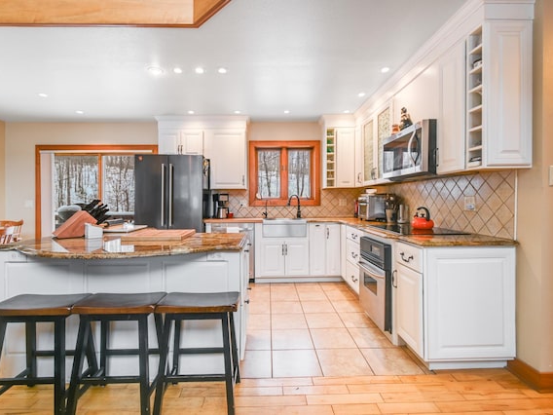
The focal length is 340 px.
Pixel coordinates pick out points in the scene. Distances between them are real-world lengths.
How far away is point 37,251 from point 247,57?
7.17 feet

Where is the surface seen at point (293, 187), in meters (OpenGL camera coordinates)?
(0.28, 0.32, -5.43)

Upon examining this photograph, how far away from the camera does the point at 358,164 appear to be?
4.83 m

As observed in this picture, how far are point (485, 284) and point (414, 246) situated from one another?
0.49 m

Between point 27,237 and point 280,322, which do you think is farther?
point 27,237

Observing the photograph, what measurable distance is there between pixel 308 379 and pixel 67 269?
1681mm

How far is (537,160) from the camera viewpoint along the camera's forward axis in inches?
80.9

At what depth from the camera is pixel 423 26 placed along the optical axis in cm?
248

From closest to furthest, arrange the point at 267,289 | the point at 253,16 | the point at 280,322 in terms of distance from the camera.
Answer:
1. the point at 253,16
2. the point at 280,322
3. the point at 267,289

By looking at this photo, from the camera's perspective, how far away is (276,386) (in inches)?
83.8

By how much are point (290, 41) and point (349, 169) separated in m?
2.62

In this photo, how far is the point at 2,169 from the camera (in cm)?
525

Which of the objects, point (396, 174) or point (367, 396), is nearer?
point (367, 396)

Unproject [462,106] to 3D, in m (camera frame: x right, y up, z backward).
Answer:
(1.29, 0.70, -2.32)

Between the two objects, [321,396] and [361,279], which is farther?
[361,279]

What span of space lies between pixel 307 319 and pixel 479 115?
7.46ft

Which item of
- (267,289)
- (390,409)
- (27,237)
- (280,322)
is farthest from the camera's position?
(27,237)

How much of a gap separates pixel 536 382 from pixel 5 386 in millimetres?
3152

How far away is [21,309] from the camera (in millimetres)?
1665

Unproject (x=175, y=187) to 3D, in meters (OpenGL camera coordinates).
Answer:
(-1.34, 0.26, -4.46)

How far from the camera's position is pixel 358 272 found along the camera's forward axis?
3744mm

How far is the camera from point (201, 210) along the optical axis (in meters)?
4.50

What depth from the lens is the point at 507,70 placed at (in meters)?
2.09
